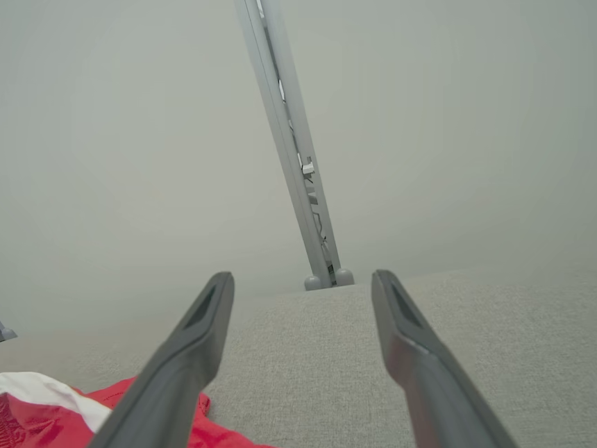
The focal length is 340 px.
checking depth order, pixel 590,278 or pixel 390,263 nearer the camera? Pixel 590,278.
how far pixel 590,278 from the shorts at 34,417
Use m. Roughly 0.520 metres in a straight line.
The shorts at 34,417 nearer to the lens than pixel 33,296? Yes.
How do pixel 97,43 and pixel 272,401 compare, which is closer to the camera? Pixel 272,401, it seems.
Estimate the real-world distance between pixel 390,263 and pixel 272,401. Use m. 0.505 metres
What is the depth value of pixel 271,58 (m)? 0.653 metres.
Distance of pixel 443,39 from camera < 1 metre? Yes.
